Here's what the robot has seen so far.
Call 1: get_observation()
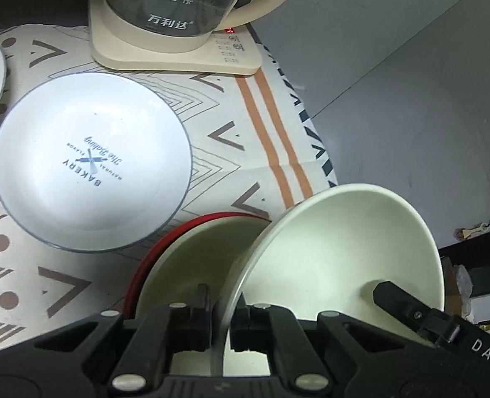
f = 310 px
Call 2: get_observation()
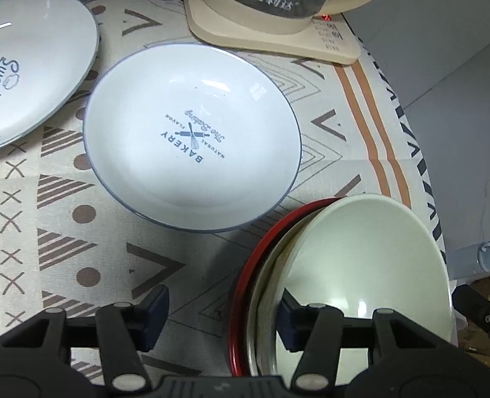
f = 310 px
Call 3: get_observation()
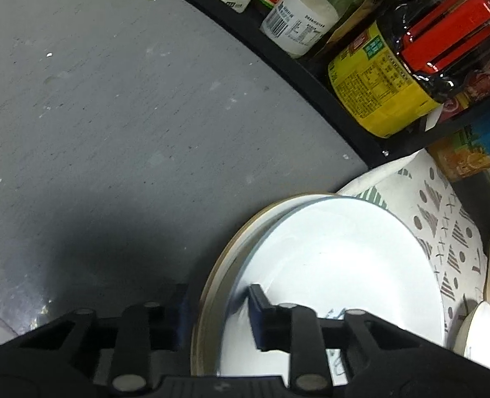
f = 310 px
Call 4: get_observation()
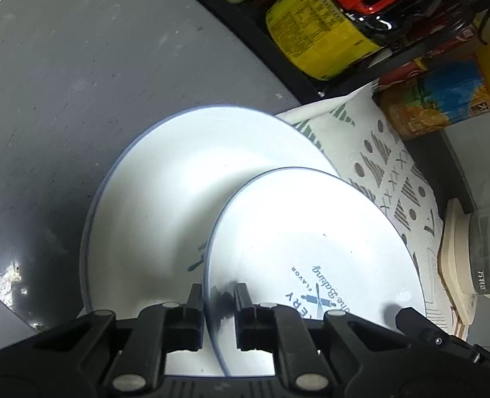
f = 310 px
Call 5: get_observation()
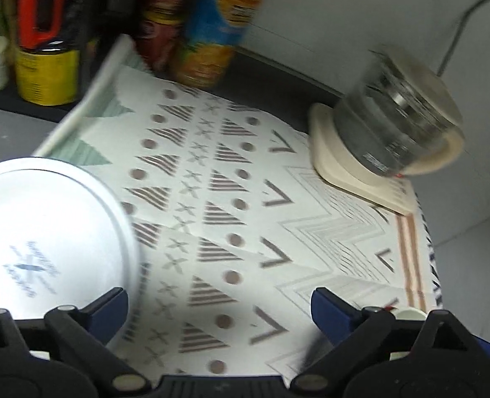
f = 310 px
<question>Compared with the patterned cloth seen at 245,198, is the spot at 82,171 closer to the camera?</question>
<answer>yes</answer>
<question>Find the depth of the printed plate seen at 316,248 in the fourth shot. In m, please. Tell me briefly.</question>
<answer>Approximately 0.195 m.</answer>
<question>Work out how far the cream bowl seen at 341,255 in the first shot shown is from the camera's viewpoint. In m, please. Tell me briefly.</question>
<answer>0.196 m or so.</answer>
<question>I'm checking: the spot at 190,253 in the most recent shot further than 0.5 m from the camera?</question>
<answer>no</answer>
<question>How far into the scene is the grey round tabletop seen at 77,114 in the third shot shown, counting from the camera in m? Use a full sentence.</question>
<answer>The camera is 0.184 m from the grey round tabletop seen at 77,114 in the third shot shown.</answer>
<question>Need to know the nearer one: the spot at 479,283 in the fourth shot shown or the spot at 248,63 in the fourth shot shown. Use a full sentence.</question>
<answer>The spot at 248,63 in the fourth shot shown is nearer the lens.</answer>
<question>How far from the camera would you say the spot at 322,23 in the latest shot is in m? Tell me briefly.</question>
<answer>About 0.416 m.</answer>
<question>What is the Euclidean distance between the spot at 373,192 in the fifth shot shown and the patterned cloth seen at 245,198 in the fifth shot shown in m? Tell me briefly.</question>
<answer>That's roughly 0.215 m.</answer>
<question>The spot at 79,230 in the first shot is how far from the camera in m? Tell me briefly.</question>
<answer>That's 0.228 m.</answer>
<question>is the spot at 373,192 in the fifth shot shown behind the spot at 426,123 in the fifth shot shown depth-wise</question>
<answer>yes</answer>
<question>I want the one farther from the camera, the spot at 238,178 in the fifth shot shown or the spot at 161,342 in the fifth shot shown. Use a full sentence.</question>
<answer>The spot at 238,178 in the fifth shot shown is further away.</answer>
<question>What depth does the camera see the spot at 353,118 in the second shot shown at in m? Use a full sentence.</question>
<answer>The camera is 0.342 m from the spot at 353,118 in the second shot shown.</answer>
